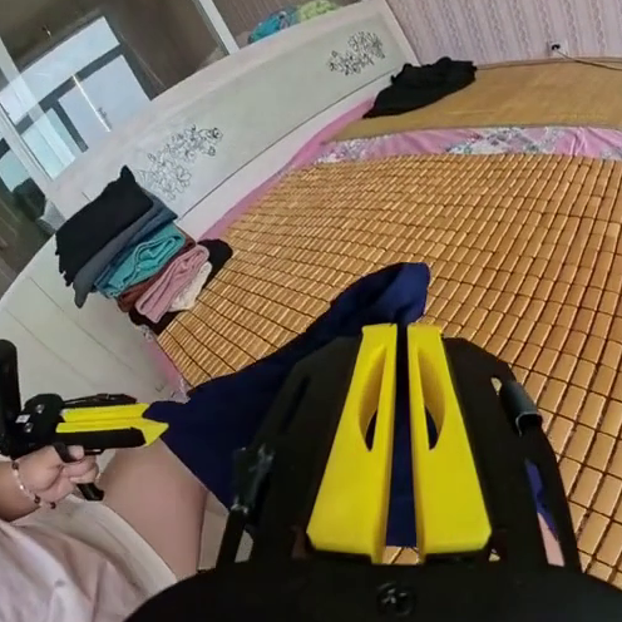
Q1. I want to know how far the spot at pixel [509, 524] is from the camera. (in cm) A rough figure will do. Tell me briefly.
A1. About 5 cm.

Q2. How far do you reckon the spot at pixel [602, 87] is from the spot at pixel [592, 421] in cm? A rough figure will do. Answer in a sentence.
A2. It comes to 95 cm.

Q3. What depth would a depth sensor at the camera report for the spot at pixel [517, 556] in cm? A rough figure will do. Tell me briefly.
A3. 4 cm.

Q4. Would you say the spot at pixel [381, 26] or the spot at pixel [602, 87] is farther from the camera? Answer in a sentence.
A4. The spot at pixel [381, 26], it's more distant.

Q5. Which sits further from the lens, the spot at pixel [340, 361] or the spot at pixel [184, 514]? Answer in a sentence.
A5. I think the spot at pixel [184, 514].

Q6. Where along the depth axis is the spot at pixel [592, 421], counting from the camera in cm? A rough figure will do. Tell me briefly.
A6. 22 cm.

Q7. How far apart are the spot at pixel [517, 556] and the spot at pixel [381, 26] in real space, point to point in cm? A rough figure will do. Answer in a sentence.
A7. I'd say 178 cm.

